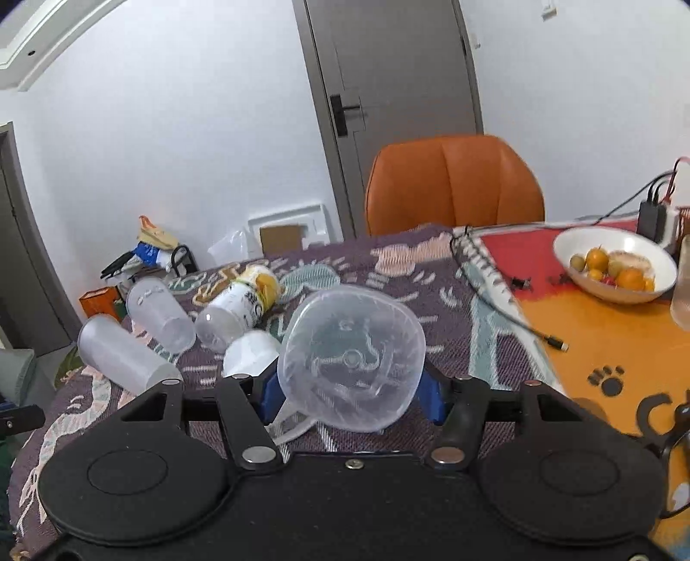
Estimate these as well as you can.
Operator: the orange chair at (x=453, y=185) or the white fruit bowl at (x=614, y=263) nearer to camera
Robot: The white fruit bowl.
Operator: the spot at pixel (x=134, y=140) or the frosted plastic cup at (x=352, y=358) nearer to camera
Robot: The frosted plastic cup at (x=352, y=358).
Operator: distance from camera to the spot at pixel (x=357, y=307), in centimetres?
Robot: Approx. 13.2 cm.
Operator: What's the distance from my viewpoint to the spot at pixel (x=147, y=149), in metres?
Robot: Approx. 1.539 m.
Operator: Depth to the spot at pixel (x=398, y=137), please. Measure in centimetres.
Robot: Approx. 153.9 cm.
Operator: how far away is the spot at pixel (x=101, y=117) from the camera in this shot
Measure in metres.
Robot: Approx. 1.386 m.
